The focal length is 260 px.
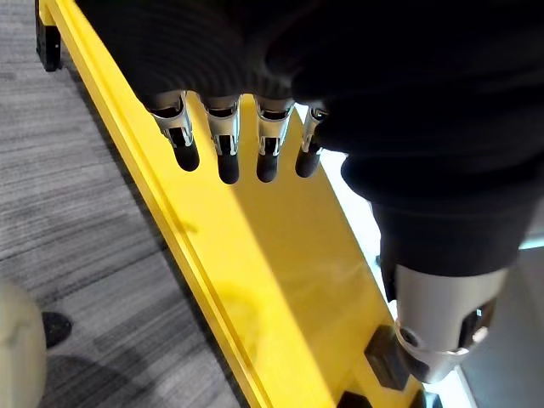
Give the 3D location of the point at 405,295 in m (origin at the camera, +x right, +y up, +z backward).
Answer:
(0.047, -0.031, -0.095)

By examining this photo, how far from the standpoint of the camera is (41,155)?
1.589 feet

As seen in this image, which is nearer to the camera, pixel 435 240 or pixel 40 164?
pixel 435 240

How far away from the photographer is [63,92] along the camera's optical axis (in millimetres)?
535

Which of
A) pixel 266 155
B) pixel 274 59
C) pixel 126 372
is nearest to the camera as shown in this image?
pixel 274 59

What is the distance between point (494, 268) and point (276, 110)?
0.102 metres

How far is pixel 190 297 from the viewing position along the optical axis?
0.581 meters

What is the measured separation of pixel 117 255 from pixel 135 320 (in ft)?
0.441

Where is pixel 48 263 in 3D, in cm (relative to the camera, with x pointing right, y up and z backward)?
(-40.6, -8.8, -45.1)

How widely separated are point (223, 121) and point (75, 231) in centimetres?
50.3

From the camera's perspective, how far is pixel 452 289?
0.267ft

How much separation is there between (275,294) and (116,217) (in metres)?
0.365

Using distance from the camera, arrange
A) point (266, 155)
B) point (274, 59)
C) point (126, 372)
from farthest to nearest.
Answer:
point (126, 372) → point (266, 155) → point (274, 59)

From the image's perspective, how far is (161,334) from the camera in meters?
0.529

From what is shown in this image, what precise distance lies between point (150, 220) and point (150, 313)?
194 mm

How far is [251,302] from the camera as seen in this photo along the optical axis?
44.4cm

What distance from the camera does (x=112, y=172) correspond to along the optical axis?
1.808 ft

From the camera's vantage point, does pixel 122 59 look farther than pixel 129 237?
No

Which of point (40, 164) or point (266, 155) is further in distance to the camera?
point (40, 164)

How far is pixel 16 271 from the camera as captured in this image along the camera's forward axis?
42.3 centimetres

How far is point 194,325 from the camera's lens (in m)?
0.571

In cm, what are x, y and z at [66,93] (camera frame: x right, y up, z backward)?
(-44.7, 25.1, -53.9)
